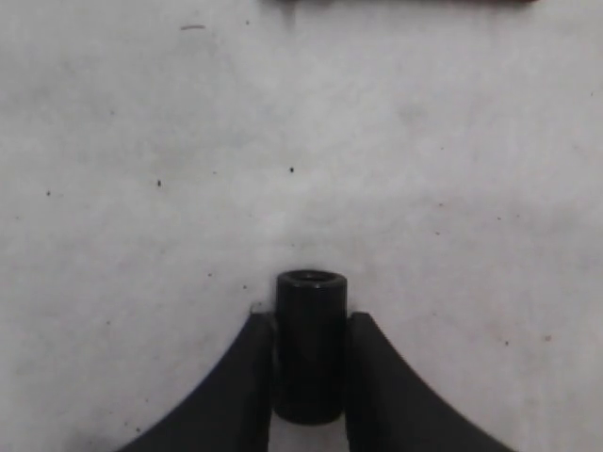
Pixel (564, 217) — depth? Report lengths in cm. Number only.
13.0
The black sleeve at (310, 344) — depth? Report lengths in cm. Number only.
10.6
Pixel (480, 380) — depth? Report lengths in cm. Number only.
13.2
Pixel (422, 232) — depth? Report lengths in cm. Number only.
12.5
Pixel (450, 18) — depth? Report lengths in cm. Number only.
12.0
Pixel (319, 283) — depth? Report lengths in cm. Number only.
10.7
